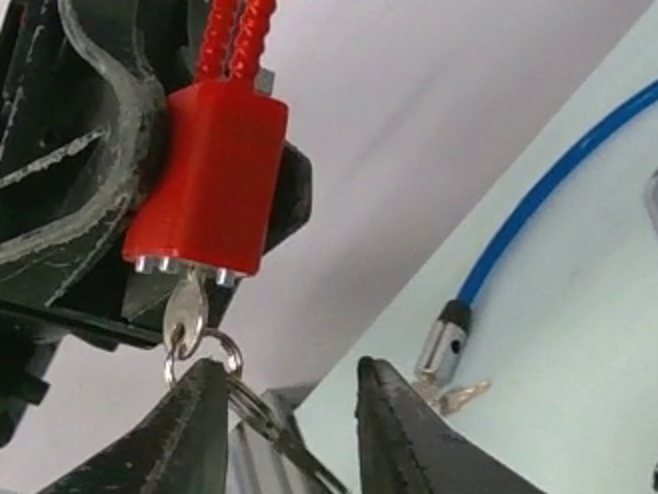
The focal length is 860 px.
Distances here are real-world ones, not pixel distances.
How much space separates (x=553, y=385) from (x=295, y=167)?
0.400m

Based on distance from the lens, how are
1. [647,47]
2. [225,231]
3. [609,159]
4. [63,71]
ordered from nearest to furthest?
[225,231] → [63,71] → [609,159] → [647,47]

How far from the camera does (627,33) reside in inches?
27.77

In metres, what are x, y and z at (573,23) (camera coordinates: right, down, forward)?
(0.212, -0.195, 0.763)

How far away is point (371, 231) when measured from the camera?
782 mm

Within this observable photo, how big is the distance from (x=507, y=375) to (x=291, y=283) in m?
0.277

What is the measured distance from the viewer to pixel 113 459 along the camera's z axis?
0.314 ft

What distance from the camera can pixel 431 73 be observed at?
2.462 ft

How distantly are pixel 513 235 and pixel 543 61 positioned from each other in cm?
20.5

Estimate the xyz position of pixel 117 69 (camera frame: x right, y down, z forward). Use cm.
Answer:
(-4.3, -3.6, 17.2)

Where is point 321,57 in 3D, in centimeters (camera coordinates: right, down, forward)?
(-0.8, -15.9, 72.8)

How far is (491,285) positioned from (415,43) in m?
0.232

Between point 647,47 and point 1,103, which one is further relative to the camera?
point 647,47

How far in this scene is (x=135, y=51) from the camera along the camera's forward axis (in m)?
0.198

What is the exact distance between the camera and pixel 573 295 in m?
0.553

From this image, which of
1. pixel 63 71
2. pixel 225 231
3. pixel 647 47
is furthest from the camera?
pixel 647 47

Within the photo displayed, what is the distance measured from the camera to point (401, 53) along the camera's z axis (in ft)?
2.425

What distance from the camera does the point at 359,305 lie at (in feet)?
2.633

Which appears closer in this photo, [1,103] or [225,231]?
[225,231]

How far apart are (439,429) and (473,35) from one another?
68.1 cm

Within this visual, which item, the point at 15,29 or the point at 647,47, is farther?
the point at 647,47

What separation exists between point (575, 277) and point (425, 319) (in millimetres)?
143

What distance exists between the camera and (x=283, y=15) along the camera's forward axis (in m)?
0.709
